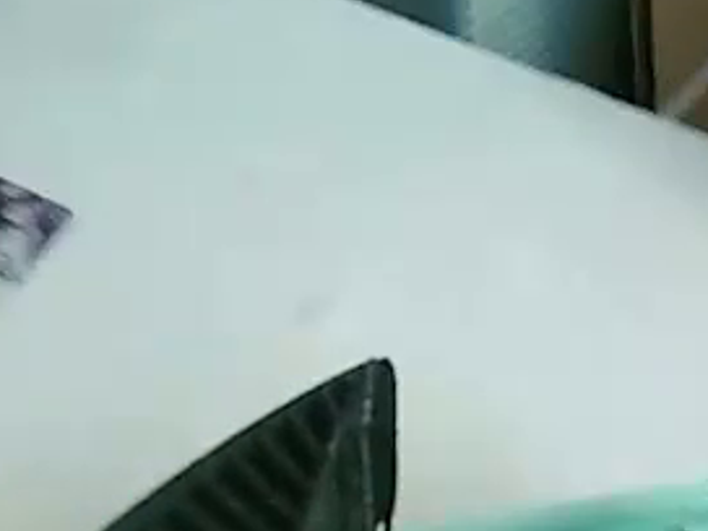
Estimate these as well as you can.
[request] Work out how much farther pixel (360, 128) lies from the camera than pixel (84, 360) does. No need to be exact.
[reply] Pixel (360, 128) is farther from the camera than pixel (84, 360) by 10 cm.
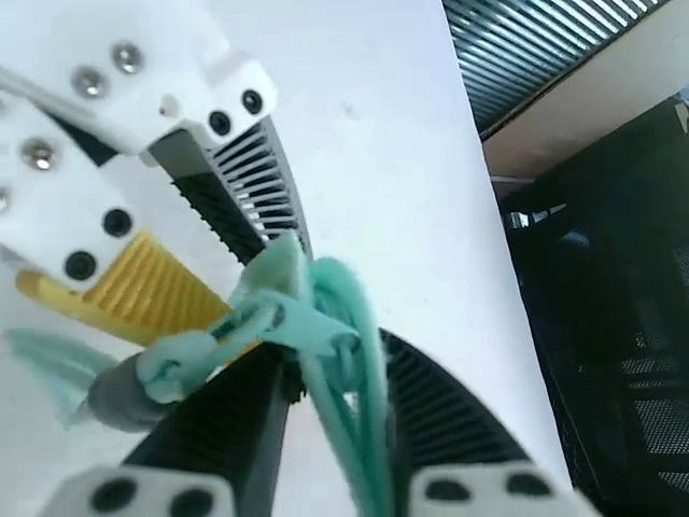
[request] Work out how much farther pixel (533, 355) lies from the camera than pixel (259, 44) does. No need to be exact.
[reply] Pixel (533, 355) is farther from the camera than pixel (259, 44) by 12 cm.
